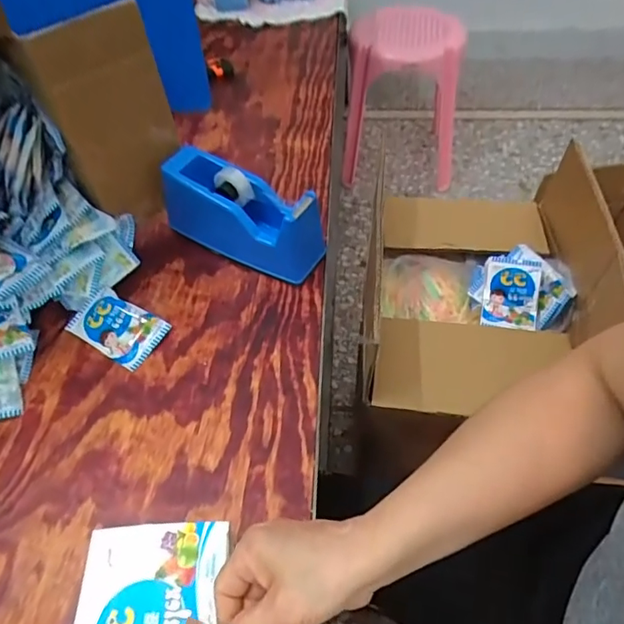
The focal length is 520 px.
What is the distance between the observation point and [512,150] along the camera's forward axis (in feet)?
6.627

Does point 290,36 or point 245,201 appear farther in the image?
point 290,36

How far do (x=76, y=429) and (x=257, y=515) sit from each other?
0.695 feet

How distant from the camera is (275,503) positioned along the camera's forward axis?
0.470 metres

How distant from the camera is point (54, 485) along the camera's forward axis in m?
0.489

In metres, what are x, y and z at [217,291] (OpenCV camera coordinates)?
(-0.117, -0.026, 0.641)

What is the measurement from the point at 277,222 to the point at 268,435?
0.276 m

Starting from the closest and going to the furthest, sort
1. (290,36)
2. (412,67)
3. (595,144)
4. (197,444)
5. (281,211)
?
(197,444) < (281,211) < (290,36) < (412,67) < (595,144)

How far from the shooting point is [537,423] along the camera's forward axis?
330 mm

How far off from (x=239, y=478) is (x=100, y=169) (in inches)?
16.33

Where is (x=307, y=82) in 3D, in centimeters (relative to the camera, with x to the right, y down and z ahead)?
(-1.0, -46.6, 105.0)

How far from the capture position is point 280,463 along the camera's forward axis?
49.5 centimetres

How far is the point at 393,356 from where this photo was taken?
750 mm

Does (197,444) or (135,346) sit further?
(135,346)

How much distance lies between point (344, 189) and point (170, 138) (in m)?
1.248

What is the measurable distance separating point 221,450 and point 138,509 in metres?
0.090

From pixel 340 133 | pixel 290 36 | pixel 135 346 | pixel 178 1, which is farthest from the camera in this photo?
pixel 340 133

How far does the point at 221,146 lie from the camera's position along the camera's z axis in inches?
33.85

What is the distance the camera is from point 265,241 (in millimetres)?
618

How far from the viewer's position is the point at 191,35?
2.799 ft

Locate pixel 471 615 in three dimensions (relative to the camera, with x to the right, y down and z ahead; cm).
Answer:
(15.6, 29.6, 50.4)

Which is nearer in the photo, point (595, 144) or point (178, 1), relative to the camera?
point (178, 1)

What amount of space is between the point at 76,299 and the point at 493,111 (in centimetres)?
212.6
